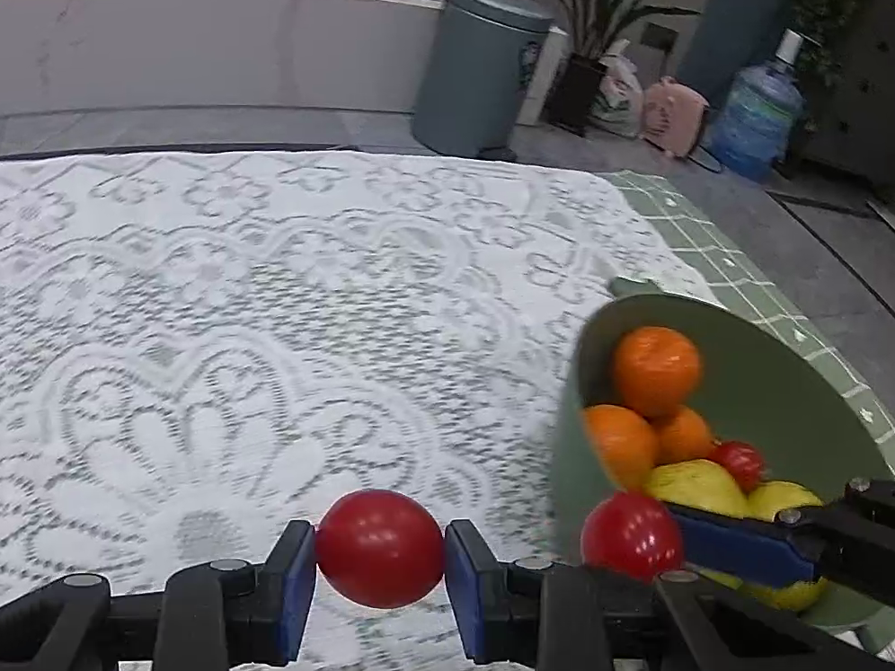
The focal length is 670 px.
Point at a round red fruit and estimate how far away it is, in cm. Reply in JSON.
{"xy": [380, 549], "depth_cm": 14.7}
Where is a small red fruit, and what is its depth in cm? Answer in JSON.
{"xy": [739, 463], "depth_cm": 29.8}
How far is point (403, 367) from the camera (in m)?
0.368
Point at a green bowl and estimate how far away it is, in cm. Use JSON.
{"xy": [780, 390], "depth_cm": 33.7}
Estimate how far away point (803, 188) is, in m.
2.310
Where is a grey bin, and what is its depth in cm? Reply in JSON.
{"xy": [488, 66], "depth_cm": 137.8}
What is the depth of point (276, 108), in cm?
151.9
